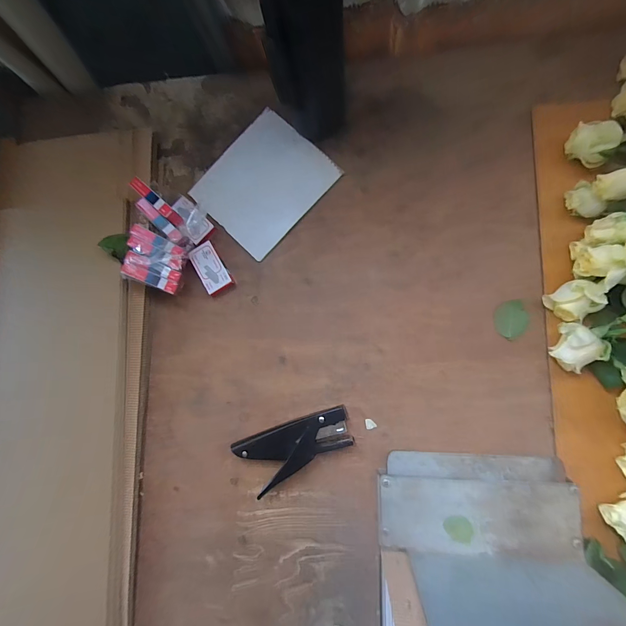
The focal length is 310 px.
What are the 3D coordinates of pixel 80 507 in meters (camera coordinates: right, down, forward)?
(-0.407, 0.340, 0.550)

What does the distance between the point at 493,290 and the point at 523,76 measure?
0.292 m

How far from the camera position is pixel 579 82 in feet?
1.349

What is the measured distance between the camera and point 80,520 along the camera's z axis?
1.789ft

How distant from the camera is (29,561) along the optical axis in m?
0.480

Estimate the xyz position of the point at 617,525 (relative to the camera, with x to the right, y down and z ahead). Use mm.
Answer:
(329, 230, 341)

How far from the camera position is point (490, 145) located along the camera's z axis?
42.4 cm

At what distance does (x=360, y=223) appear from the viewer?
0.434 m

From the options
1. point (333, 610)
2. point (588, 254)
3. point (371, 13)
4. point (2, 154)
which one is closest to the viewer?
point (588, 254)

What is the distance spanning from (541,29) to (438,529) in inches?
25.09

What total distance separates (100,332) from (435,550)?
2.348ft

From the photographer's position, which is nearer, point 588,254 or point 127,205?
point 588,254

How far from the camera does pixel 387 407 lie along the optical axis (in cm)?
40.7

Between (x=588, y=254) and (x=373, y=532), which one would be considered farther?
(x=373, y=532)

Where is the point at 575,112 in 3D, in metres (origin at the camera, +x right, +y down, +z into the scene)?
(0.342, -0.262, 0.410)

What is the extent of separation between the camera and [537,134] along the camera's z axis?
41.6 cm

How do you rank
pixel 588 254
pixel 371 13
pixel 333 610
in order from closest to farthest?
pixel 588 254 → pixel 333 610 → pixel 371 13

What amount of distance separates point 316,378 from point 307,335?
0.058 m

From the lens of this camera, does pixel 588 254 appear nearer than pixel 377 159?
Yes

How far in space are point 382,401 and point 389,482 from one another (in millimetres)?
93

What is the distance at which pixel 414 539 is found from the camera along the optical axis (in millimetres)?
363

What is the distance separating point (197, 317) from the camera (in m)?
0.450
